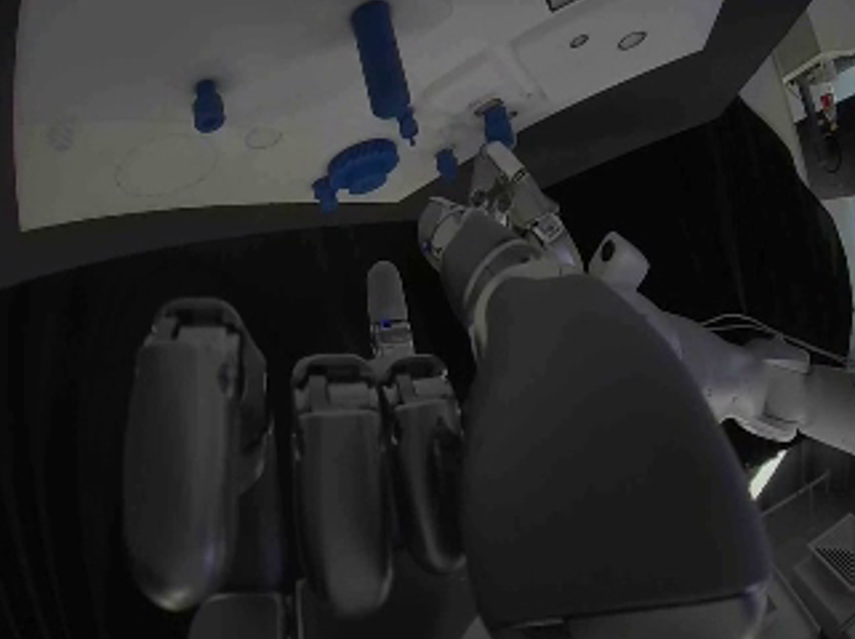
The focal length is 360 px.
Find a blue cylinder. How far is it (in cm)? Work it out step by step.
Location: (374, 30)
Edge pixels: (368, 4), (394, 121)
Apparent span = sqrt((394 - 368)^2 + (121 - 4)^2) = 120 px
True span ≈ 4.4 cm
Depth = focal length * true span / apparent span = 360 * 4.4 / 120 = 13.2 cm
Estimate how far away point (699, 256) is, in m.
1.197
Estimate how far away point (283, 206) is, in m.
0.319
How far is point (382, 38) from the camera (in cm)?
12.4
